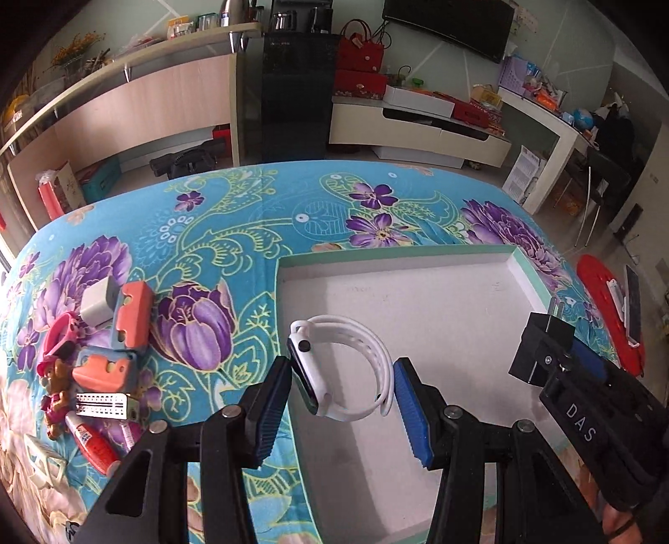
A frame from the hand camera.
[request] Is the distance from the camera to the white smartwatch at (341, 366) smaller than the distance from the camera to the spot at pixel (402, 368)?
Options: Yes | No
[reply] No
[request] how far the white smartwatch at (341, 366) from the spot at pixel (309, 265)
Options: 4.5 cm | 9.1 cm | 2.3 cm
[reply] 9.1 cm
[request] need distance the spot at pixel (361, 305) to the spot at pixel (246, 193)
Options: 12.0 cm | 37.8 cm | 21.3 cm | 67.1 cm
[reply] 21.3 cm
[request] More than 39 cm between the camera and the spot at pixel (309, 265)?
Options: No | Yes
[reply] No
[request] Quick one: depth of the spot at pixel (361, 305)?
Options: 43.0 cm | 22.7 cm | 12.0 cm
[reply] 22.7 cm
